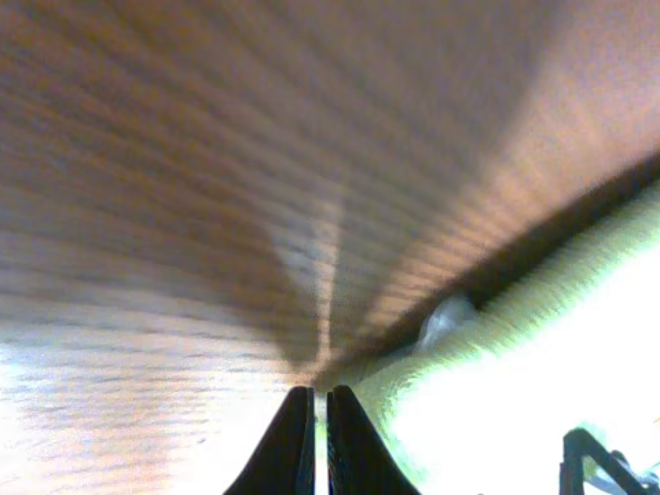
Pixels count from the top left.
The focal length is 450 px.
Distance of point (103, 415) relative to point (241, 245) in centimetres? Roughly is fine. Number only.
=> 5
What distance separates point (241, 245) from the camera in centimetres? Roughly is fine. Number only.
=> 7
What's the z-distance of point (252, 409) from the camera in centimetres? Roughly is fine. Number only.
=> 11
